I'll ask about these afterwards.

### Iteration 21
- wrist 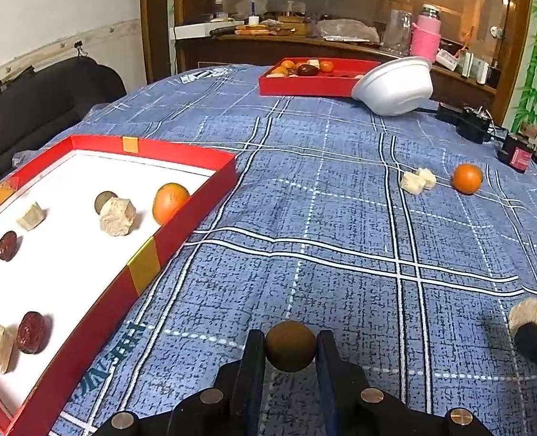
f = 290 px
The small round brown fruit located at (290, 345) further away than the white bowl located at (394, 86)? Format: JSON {"answer": false}

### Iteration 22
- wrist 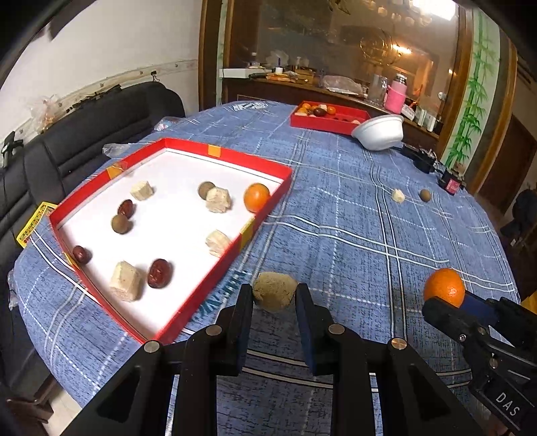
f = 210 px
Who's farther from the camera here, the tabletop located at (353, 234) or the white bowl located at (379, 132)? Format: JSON {"answer": "white bowl"}
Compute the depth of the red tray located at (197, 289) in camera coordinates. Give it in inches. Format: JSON {"answer_in": 5.5}
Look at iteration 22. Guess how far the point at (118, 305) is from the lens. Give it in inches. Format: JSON {"answer_in": 5.5}
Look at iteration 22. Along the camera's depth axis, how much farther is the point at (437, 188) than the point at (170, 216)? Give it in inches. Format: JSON {"answer_in": 6.1}

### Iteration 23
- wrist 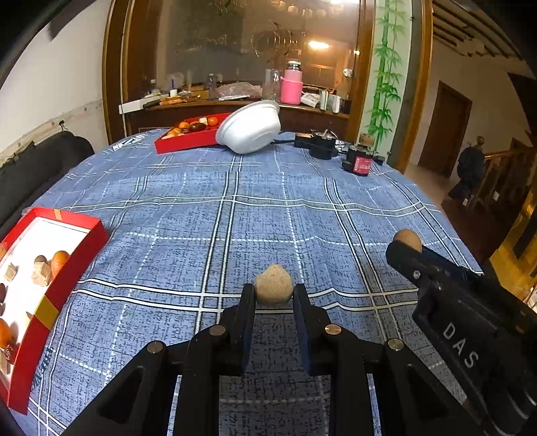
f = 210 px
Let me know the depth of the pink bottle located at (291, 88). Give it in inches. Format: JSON {"answer_in": 24.5}

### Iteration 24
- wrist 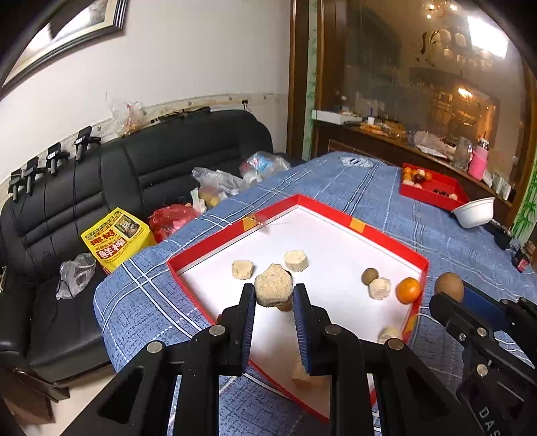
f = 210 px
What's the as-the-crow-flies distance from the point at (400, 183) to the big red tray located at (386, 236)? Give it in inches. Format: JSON {"answer_in": 14.6}
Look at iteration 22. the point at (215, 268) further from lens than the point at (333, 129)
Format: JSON {"answer": false}
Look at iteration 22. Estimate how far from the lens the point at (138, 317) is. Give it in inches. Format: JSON {"answer_in": 5.4}
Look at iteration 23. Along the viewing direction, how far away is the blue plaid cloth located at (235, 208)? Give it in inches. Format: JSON {"answer_in": 10.3}
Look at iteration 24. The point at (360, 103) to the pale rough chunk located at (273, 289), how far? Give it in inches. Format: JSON {"answer_in": 52.0}
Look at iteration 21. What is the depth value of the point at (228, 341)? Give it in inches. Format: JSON {"answer_in": 5.7}
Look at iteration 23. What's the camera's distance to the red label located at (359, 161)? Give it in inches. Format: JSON {"answer_in": 14.7}
